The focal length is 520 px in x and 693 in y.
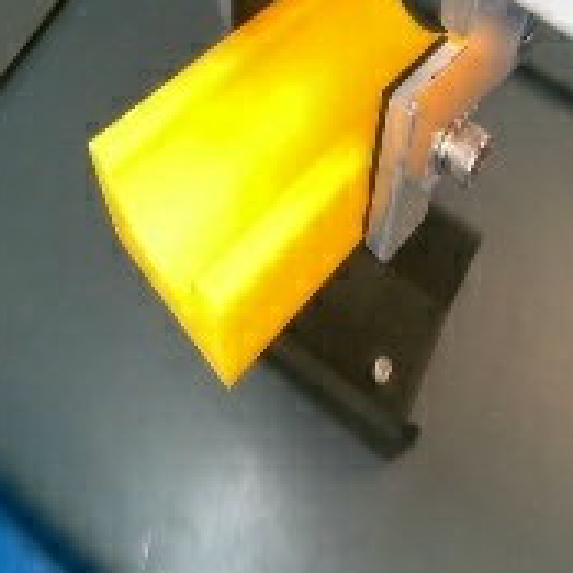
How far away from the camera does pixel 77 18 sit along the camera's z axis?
0.376 m

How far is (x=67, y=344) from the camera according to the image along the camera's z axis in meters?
0.317

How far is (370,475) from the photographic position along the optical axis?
0.293 meters

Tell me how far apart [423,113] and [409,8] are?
29.6 centimetres

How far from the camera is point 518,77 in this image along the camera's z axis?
355mm

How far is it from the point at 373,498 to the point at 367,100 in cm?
20.3

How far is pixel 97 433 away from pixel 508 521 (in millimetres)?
236

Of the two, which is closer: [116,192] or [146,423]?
[116,192]

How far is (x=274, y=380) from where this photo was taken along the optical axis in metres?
0.308

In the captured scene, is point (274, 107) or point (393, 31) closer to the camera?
point (274, 107)

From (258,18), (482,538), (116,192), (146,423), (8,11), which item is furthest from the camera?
(8,11)

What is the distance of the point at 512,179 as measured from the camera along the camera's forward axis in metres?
0.335

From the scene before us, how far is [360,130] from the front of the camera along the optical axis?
0.128 metres

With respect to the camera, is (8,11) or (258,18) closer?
(258,18)

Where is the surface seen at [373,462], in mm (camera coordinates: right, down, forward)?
(49, 75, 295)

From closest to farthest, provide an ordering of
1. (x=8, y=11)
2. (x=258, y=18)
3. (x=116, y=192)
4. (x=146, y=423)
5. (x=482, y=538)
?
(x=116, y=192), (x=258, y=18), (x=482, y=538), (x=146, y=423), (x=8, y=11)

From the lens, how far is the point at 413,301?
310 mm

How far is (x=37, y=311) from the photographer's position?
0.322 metres

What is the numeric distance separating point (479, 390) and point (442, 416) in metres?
0.025

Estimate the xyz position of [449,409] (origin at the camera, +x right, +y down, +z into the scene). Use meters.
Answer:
(0.094, 0.054, 0.301)

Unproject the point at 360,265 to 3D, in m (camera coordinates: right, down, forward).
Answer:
(0.045, -0.010, 0.316)

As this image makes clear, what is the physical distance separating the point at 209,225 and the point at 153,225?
0.013 metres

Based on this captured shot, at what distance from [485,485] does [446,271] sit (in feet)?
0.303
